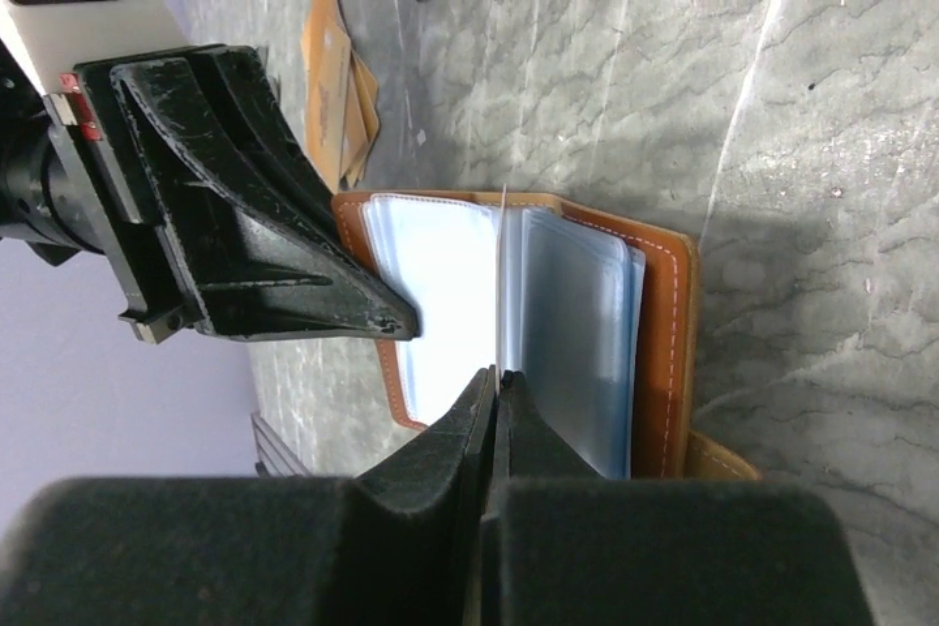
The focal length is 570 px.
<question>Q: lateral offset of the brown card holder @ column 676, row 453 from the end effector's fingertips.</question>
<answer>39mm to the right or so.</answer>
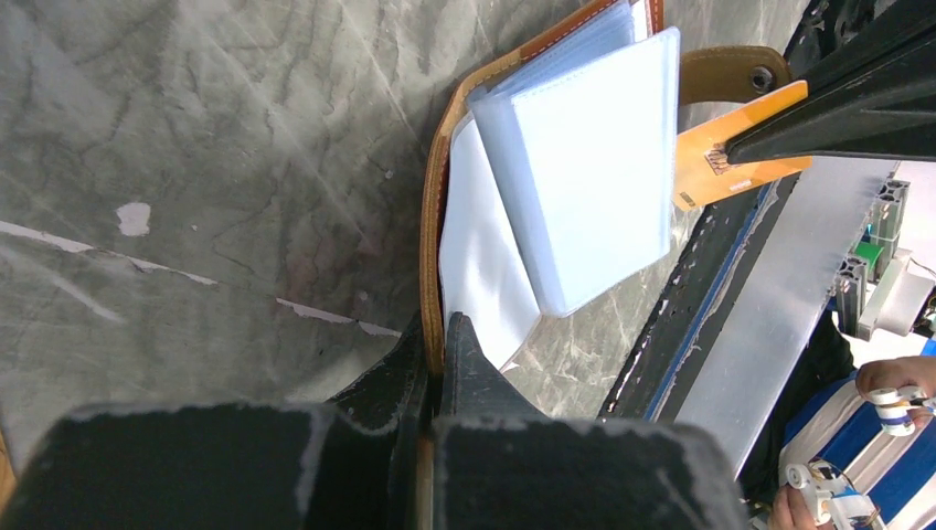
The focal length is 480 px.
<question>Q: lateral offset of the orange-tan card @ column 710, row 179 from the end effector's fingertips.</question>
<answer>103mm to the right or so.</answer>
